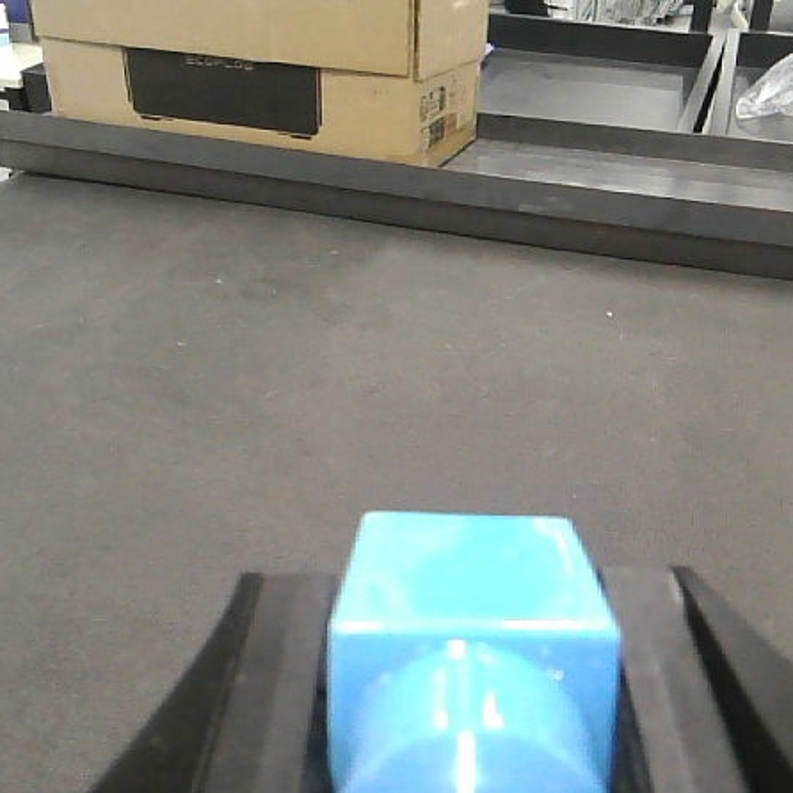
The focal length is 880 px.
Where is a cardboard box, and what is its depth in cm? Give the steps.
Position in the image: (358, 79)
Opposite edges: (50, 82), (477, 82)
Size in the image = 477 - 50 = 427 px
Actual size: about 50.0 cm
Distance from the camera = focal length * actual size / size in the image = 880 * 50.0 / 427 = 103.0 cm
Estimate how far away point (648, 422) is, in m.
0.74
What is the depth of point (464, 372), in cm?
79.5
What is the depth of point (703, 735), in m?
0.09
